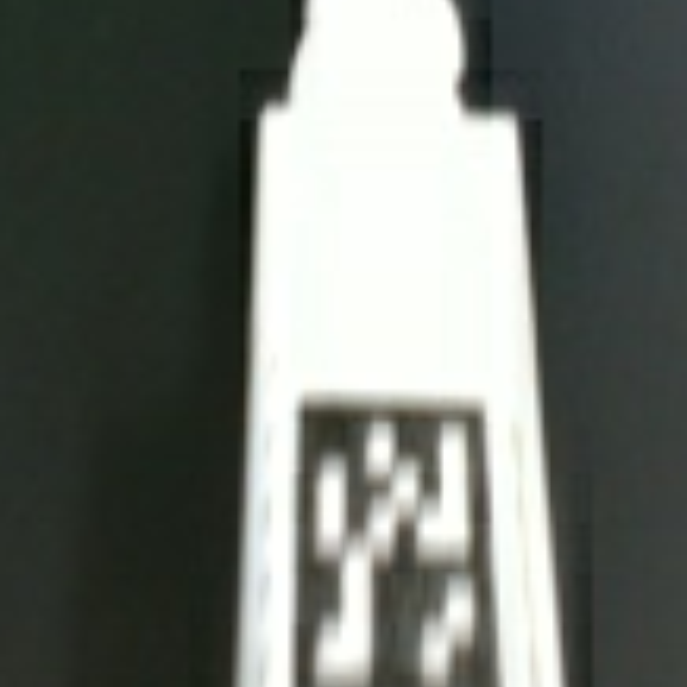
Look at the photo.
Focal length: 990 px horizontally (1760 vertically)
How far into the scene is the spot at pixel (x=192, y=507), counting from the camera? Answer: Somewhere near 132mm.
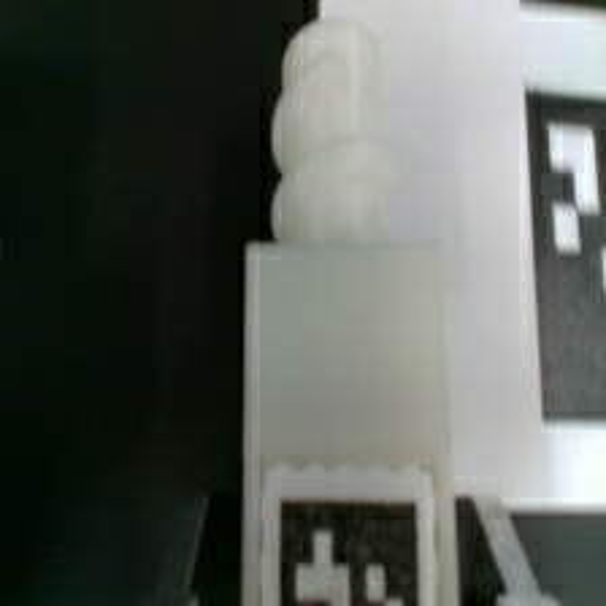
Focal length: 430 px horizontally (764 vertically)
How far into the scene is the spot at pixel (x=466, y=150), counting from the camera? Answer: Somewhere near 107mm.
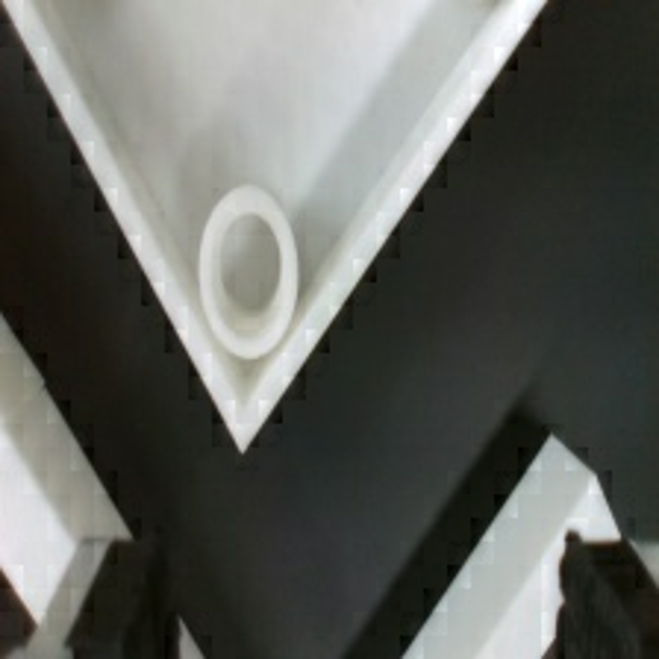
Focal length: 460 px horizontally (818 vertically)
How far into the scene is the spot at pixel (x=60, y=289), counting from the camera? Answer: Somewhere near 173mm.
